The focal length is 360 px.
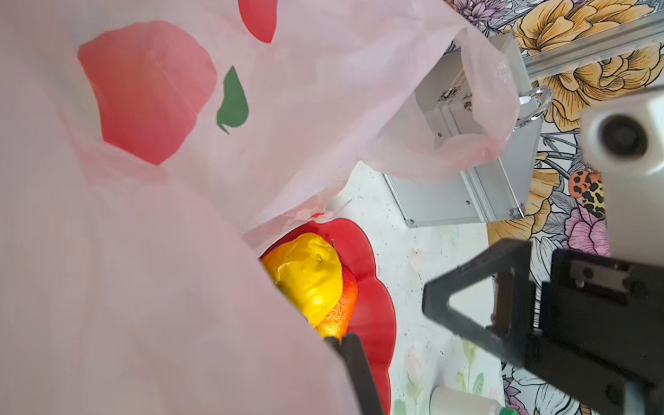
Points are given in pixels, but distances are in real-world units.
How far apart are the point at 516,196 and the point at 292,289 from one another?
0.960 ft

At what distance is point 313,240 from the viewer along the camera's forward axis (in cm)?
31.9

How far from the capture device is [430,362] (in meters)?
0.552

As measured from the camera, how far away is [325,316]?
1.063ft

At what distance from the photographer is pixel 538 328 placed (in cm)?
22.0

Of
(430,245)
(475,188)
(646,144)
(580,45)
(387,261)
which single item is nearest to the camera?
(646,144)

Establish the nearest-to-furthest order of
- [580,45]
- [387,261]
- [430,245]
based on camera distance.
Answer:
[387,261] < [430,245] < [580,45]

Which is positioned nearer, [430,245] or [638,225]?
[638,225]

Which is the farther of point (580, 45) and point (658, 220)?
point (580, 45)

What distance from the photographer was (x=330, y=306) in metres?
0.315

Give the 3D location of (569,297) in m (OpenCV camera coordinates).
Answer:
(0.133, 0.046, 0.204)

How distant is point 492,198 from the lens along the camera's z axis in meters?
0.440

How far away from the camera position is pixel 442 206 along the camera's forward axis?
492 millimetres

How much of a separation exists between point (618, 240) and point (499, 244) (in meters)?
0.057

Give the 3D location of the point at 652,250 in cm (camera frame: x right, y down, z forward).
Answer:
(15.1, 1.8, 16.8)

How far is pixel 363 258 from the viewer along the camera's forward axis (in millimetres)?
400

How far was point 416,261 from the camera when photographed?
554 mm

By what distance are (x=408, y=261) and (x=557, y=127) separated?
1.599 ft

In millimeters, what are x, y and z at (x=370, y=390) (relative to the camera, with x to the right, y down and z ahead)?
(8, 34, 79)

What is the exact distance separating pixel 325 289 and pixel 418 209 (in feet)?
0.859

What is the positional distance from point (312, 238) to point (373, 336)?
15.3cm

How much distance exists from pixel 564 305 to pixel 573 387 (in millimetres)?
38
